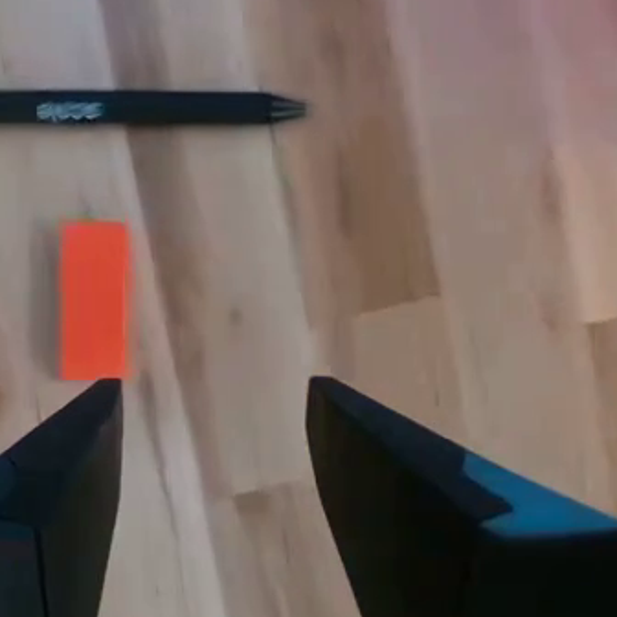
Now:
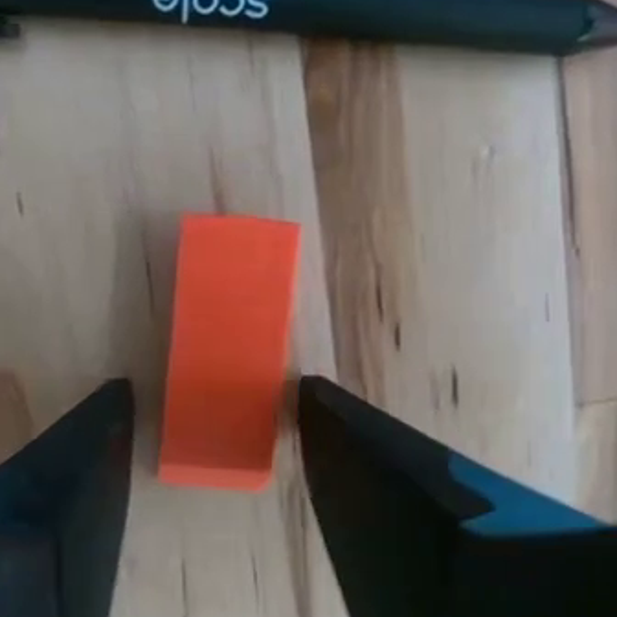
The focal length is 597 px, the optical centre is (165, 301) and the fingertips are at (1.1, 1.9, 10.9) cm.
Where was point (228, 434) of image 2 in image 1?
[99, 350]
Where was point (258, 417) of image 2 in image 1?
[112, 332]
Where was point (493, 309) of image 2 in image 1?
[252, 270]
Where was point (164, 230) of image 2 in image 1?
[55, 229]
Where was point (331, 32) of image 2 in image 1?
[140, 121]
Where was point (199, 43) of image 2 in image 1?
[69, 132]
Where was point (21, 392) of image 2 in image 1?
out of view
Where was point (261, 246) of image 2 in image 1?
[106, 236]
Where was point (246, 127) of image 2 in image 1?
[99, 174]
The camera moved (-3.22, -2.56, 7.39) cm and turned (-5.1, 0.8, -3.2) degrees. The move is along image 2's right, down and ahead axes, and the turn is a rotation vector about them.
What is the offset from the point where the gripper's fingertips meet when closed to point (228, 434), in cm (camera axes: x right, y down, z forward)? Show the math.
Same point in image 1: (99, 350)
Lens distortion: small
Without the rotation = (99, 350) rotated by (5.1, -0.8, 3.2) degrees = (90, 293)
Shift in y = 293 − 434 = -141 px
Pixels from centre = 293 − 301 = -8 px
Depth = (focal length × move down − pixels from centre × move ahead) / shift = (597 × (-2.56) − (-8) × 7.39) / (-141) = (-1528.32 − (-59.12)) / (-141) = -1469.2 / (-141) = 10.4 cm
Right of the camera = (x − centre x) × depth / focal length = (228 − 165) × 10.4 / 597 = 1.1 cm
Down from the camera = (y − centre y) × depth / focal length = (434 − 301) × 10.4 / 597 = 2.3 cm
Offset = (right, down, depth) − fingertips = (1.1, 2.3, 10.4) − (1.1, 1.9, 10.9) = (0.0, 0.4, -0.5) cm
Between the fingers? yes
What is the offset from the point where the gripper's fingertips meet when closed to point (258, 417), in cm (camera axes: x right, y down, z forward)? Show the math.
Same point in image 1: (112, 332)
Lens distortion: small
Without the rotation = (112, 332) rotated by (5.1, -0.8, 3.2) degrees = (103, 276)
Shift in x = 103 − 258 = -155 px
Pixels from centre = 103 − 165 = -62 px
Depth = (focal length × move right − pixels from centre × move ahead) / shift = (597 × (-3.22) − (-62) × 7.39) / (-155) = (-1922.34 − (-458.18)) / (-155) = -1464.16 / (-155) = 9.4 cm
Right of the camera = (x − centre x) × depth / focal length = (258 − 165) × 9.4 / 597 = 1.5 cm
Down from the camera = (y − centre y) × depth / focal length = (417 − 301) × 9.4 / 597 = 1.8 cm
Offset = (right, down, depth) − fingertips = (1.5, 1.8, 9.4) − (1.1, 1.9, 10.9) = (0.4, -0.1, -1.5) cm
Between the fingers? yes
